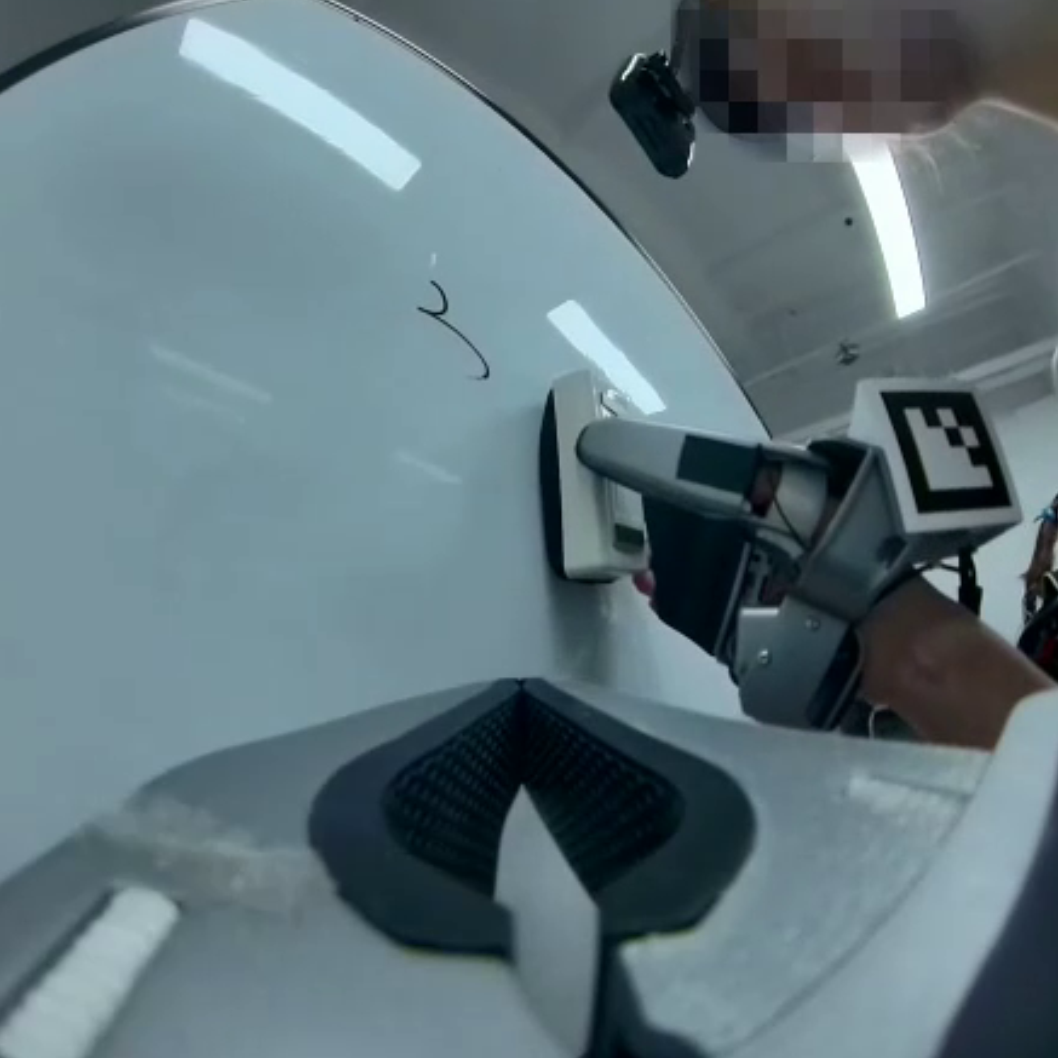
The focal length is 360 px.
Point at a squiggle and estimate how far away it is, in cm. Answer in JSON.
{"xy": [451, 332], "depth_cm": 18.1}
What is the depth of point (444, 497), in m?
0.156
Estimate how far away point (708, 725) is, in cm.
6.7
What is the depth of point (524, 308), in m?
0.228
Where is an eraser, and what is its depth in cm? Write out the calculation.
Pixel: (587, 480)
Edge pixels: (578, 371), (599, 581)
Size in the image = √((599 − 578)² + (581 − 371)²) = 211 px
Physical size ≈ 10.9 cm
Depth = focal length × physical size / size in the image = 360 × 10.9 / 211 = 18.6 cm
